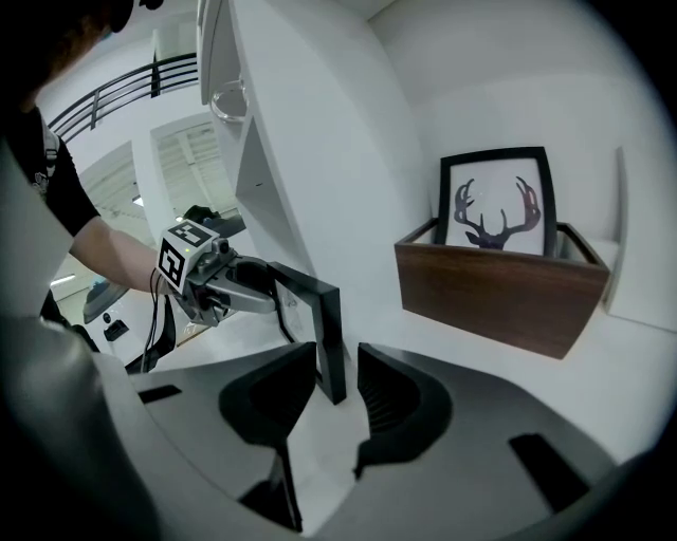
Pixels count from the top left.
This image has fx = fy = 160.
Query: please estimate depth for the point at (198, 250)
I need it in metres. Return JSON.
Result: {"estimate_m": 0.174}
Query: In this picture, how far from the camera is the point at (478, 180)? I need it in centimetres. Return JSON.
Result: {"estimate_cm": 15.8}
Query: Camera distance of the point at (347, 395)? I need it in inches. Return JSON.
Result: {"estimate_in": 5.1}
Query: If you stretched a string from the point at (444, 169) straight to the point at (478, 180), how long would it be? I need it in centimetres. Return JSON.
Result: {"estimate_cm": 5.4}
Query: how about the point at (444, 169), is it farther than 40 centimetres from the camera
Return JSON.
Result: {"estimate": false}
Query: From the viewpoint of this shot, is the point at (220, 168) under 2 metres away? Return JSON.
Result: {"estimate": false}
